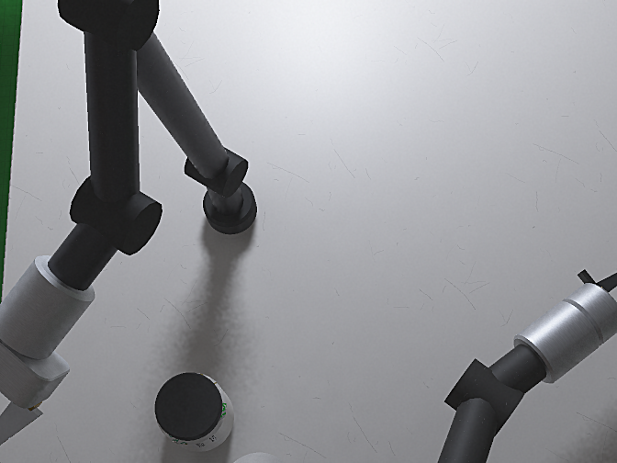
[request] From the camera, how far is the jar at (194, 412)? Roughly is fine.
[reply] Looking through the camera, the jar at (194, 412) is about 39 inches away.
[request] How far off is the jar at (194, 412) from the spot at pixel (424, 71)? Roughly is fine.
[reply] distance from the spot at pixel (424, 71) to the jar at (194, 412) is roughly 23 inches
[request] Now determine: the spot at pixel (131, 243) or the spot at pixel (210, 205), which is farther from the camera?
[reply] Of the spot at pixel (131, 243) and the spot at pixel (210, 205), the one farther from the camera is the spot at pixel (210, 205).
[request] Distance from camera: which is greater, the spot at pixel (445, 430) or the spot at pixel (370, 57)?
[reply] Between the spot at pixel (445, 430) and the spot at pixel (370, 57), the more distant from the lens is the spot at pixel (370, 57).
[request] What's the range from the camera to the spot at pixel (424, 71)? Roughly is fine.
[reply] The camera sees the spot at pixel (424, 71) at a depth of 49 inches.
[request] Depth of the spot at pixel (607, 418) from the viewer? Roughly is fine.
[reply] Looking through the camera, the spot at pixel (607, 418) is about 42 inches away.
